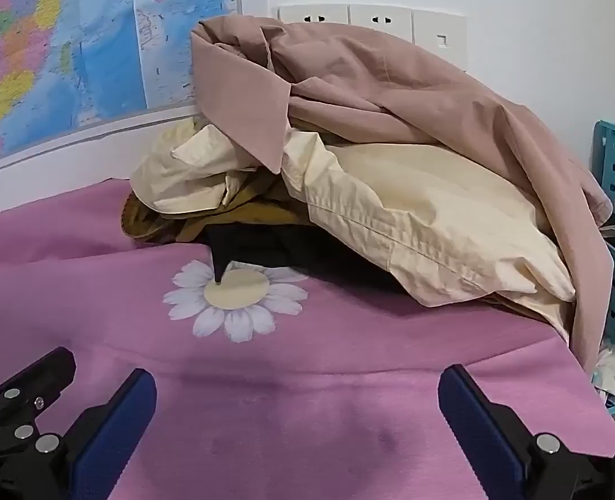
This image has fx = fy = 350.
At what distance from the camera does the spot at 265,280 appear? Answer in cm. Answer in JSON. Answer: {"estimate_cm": 34.4}
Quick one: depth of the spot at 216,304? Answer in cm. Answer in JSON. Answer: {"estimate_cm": 31.8}
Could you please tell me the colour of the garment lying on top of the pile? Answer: The garment on top of the pile is dusty pink.
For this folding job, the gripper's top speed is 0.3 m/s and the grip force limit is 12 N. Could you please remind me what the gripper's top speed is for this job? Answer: The gripper's top speed for this job is 0.3 m/s.
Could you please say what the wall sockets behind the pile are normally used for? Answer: They are normally used to plug in electrical devices and supply them with power.
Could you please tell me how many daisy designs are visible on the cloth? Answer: One daisy design.
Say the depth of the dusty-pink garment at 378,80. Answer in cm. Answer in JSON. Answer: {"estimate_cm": 34.2}
